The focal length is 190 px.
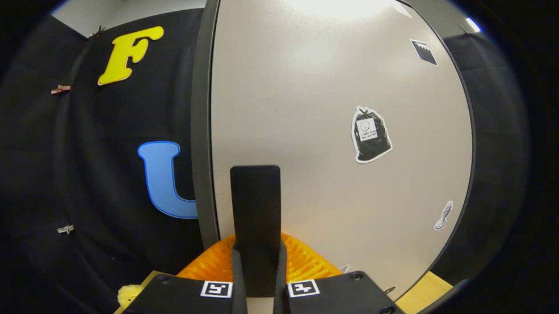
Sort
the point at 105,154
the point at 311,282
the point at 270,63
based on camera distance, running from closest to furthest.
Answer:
the point at 311,282 → the point at 270,63 → the point at 105,154

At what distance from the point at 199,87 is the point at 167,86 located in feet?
1.66

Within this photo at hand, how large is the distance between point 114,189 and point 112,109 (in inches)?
12.74

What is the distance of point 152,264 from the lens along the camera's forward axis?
0.49m

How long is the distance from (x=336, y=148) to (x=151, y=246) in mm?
730

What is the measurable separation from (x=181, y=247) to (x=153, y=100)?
0.59 m

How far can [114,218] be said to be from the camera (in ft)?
1.44

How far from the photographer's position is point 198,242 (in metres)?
0.53

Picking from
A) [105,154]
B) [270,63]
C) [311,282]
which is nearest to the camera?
[311,282]

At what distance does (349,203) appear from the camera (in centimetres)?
15.2

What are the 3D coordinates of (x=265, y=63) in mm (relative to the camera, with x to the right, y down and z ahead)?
(-9, -84, 128)

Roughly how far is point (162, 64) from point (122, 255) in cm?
87.2

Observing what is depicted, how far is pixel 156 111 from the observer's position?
1.561ft

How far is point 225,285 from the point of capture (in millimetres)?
60

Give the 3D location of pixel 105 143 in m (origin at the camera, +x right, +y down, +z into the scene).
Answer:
(-0.593, -0.054, 0.427)

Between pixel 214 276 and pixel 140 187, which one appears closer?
pixel 214 276

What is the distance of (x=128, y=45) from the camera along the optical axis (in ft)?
1.32

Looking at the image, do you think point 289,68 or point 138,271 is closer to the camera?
point 289,68

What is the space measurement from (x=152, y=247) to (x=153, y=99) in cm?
61.1

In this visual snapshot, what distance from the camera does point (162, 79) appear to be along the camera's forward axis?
0.47 m

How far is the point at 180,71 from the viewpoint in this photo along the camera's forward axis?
483mm

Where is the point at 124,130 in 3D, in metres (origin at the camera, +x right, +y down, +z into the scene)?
(-0.503, -0.100, 0.449)

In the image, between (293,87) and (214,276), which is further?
(293,87)
